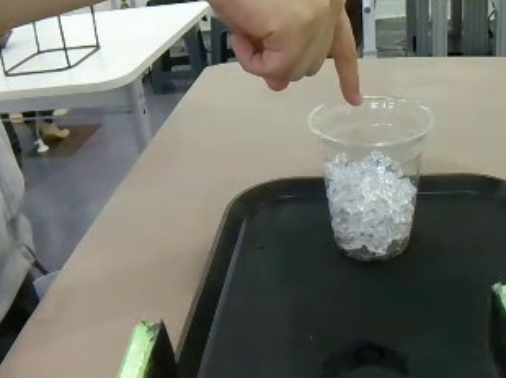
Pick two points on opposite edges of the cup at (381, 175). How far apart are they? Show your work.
True size ≈ 12.5 cm
Opposite edges: (366, 96), (396, 255)
Size in the image = sqrt((396 - 366)^2 + (255 - 96)^2) = 162 px
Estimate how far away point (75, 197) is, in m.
2.338
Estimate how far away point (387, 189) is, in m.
0.406
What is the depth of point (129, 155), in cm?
265.5
